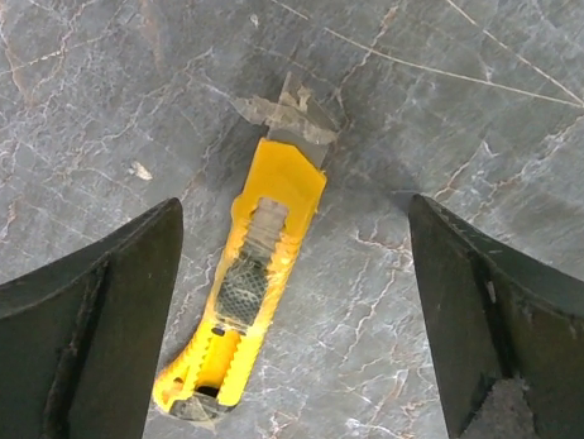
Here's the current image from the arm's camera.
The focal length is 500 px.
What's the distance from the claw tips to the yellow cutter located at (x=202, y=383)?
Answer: 8.8 cm
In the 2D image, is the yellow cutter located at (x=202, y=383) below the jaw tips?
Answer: yes
